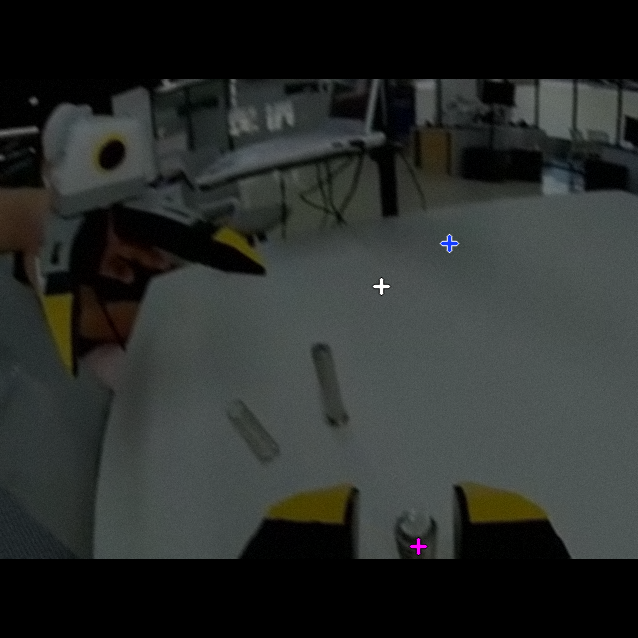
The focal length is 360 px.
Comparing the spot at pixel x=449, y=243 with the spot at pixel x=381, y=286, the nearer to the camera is the spot at pixel x=381, y=286.
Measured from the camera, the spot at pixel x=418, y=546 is 10.9cm away.
